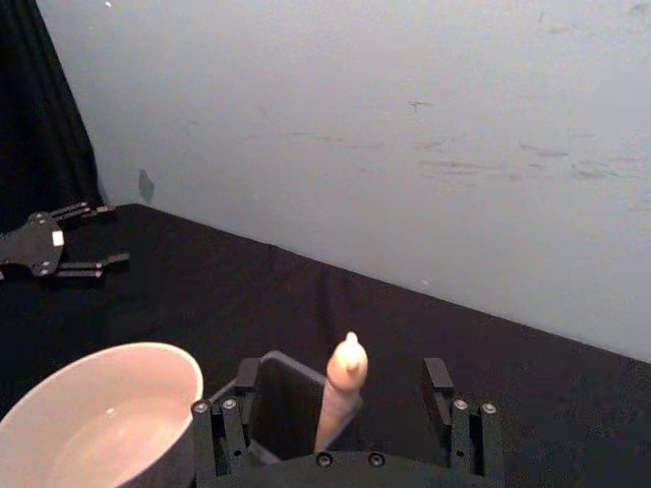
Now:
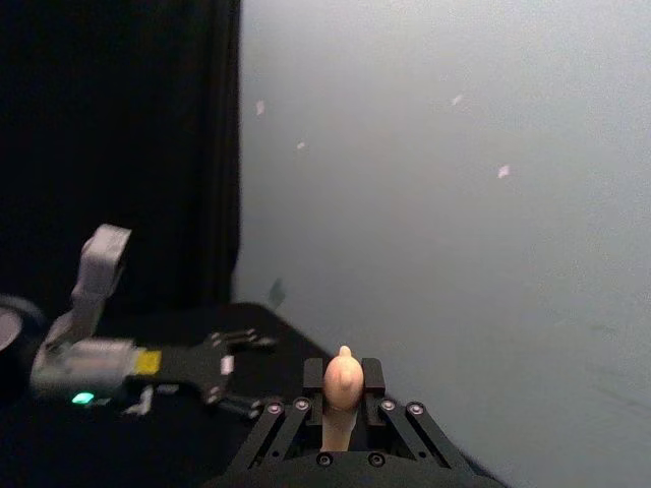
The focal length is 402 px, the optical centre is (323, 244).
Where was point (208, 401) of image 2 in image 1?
[40, 274]
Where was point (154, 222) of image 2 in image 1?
out of view
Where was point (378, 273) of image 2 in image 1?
[228, 125]
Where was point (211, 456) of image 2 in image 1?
[90, 339]
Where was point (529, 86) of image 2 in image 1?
out of view
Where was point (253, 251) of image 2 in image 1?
[107, 149]
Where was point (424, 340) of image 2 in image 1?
[285, 177]
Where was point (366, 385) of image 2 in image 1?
on the gripper
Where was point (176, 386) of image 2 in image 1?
[0, 273]
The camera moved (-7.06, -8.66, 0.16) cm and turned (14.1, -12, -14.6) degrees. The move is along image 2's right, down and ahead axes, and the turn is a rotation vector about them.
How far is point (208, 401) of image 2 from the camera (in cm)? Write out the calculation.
Match in image 1: (40, 274)
Lens distortion: small
With the camera's turn undone = (40, 274) rotated by (-14.1, 12, 14.6) degrees = (135, 310)
Disparity in y = 310 − 401 = -91 px
Pixels from centre = 310 − 244 = 66 px
Depth = (focal length × move down − pixels from centre × move ahead) ÷ disparity = (402 × (-8.66) − 66 × 0.16) ÷ (-91) = (-3481.32 − 10.56) ÷ (-91) = -3491.88 ÷ (-91) = 38.4 cm
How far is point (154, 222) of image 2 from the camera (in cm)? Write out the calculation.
Match in image 1: out of view, so can't triangulate
Depth ≈ 98.7 cm
